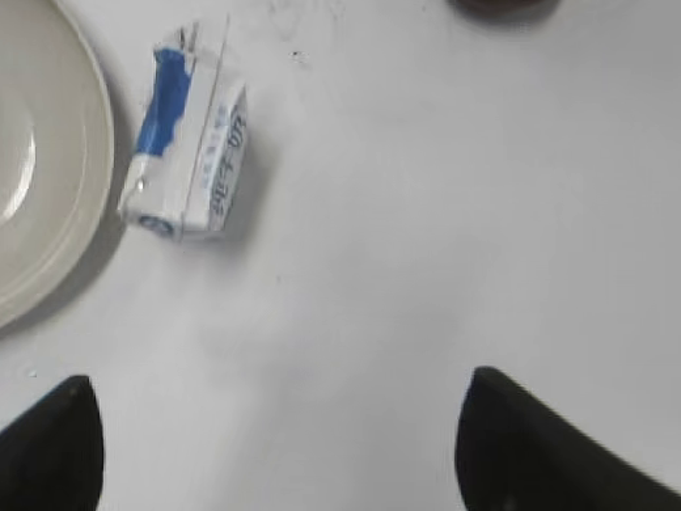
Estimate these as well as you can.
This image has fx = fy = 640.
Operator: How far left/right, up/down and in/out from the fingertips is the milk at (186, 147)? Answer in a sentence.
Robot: To touch the milk at (186, 147), the robot must shift its gripper 3.4 cm left, 2.2 cm up and 14.5 cm forward.
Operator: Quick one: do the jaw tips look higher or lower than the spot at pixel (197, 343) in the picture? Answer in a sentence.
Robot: The jaw tips are lower in the picture.
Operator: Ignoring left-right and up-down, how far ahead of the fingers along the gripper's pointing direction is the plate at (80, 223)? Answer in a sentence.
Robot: In the gripper's forward direction, the gap from the tips to the plate at (80, 223) measures 21.5 cm.
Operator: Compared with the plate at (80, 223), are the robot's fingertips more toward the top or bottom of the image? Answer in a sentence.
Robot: The robot's fingertips are closer to the bottom edge than the plate at (80, 223).
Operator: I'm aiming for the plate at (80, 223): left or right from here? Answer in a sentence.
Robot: The plate at (80, 223) is positioned to the gripper's left.
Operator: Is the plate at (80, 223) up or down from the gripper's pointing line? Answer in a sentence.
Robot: In the gripper's own frame, pointing straight at the plate at (80, 223) requires the gripper to move down.
